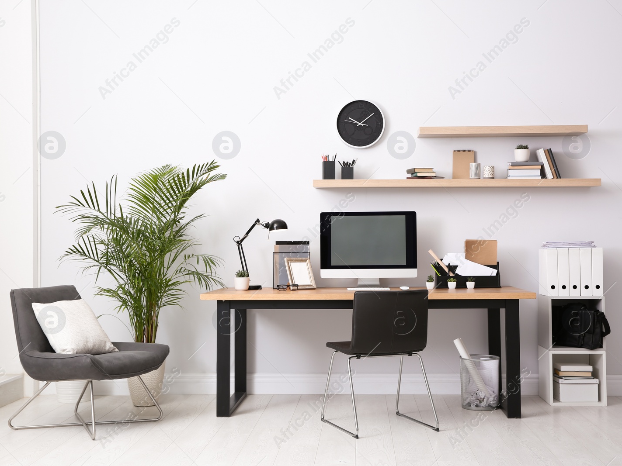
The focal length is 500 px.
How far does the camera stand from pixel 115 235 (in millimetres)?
3190

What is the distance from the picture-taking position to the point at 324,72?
3.57 m

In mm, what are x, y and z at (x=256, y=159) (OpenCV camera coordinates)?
(-384, -520, 3579)

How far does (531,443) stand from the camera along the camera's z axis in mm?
2479

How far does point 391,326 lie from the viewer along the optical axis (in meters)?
2.60

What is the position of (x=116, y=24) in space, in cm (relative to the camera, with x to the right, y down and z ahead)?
(-140, -150, 364)

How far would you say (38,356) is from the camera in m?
2.62

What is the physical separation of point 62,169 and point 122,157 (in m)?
0.44

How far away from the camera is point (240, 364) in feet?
11.2

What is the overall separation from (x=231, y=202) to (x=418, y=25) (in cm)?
181

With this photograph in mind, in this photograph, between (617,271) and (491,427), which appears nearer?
(491,427)

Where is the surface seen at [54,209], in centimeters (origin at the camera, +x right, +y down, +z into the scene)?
(-184, -17, 362)

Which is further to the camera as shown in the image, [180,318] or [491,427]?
[180,318]

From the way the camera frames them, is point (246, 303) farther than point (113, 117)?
No

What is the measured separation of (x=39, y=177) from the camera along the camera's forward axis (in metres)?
3.62

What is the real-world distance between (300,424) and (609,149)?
2745 mm

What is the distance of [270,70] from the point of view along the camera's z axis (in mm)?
3584

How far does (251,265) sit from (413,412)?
144 cm

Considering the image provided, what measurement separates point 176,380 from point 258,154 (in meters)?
1.69

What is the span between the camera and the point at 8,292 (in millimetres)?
3471

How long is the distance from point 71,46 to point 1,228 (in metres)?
1.39
